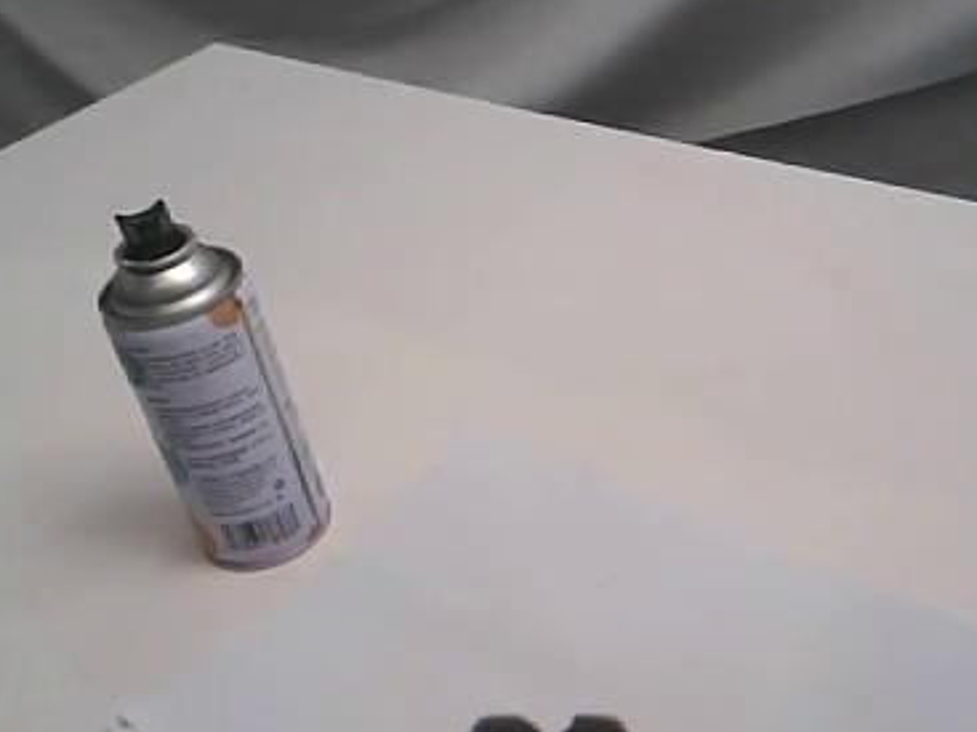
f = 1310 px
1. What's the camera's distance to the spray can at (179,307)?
Approx. 49.4 centimetres.
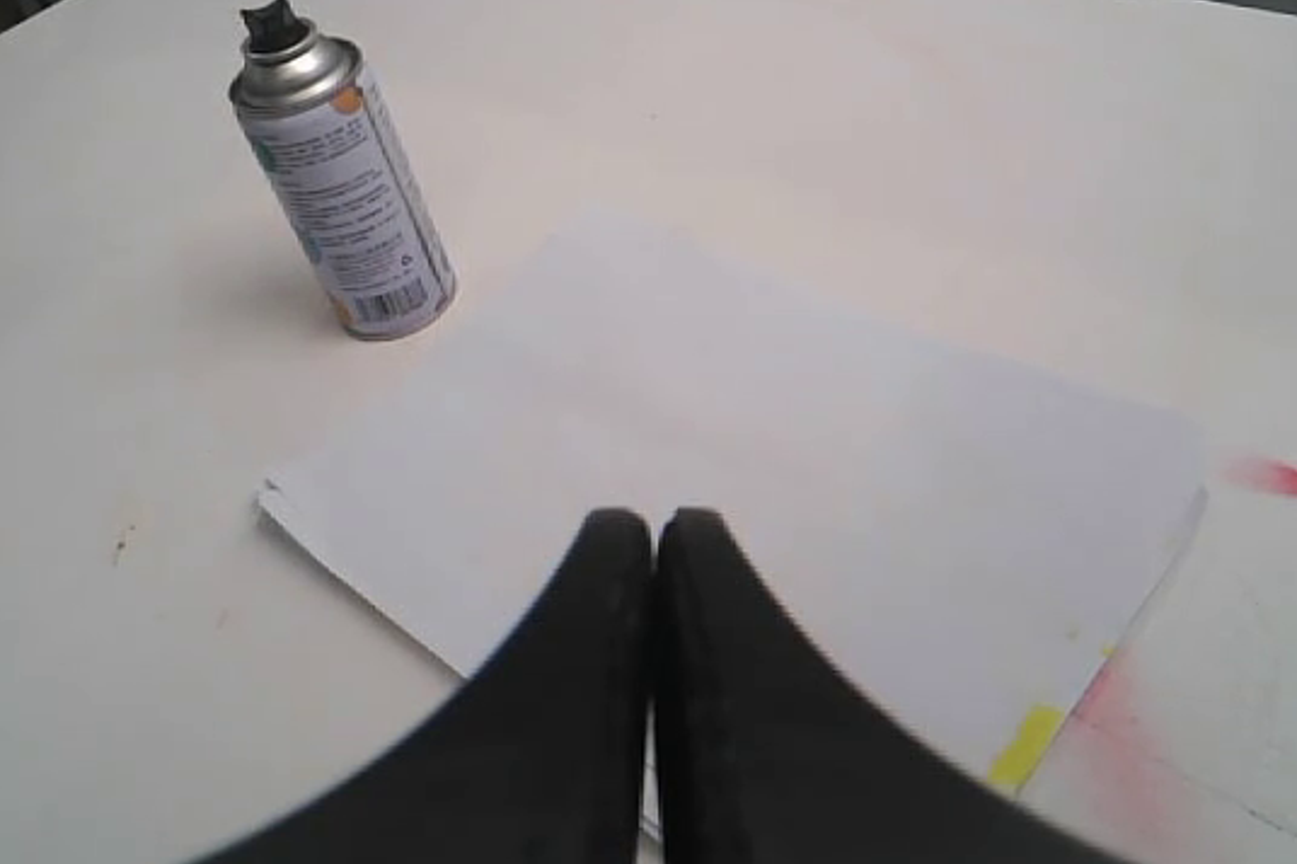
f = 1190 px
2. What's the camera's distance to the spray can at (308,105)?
Approx. 48.2 centimetres.
